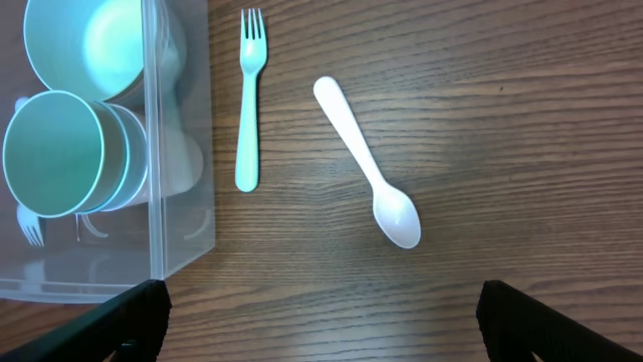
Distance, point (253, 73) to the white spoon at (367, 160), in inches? 5.0 in.
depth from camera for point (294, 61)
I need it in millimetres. 289 mm.
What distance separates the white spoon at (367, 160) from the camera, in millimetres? 272 mm.
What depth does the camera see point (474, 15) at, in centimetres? 26.0 cm.
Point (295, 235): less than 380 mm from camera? Yes.
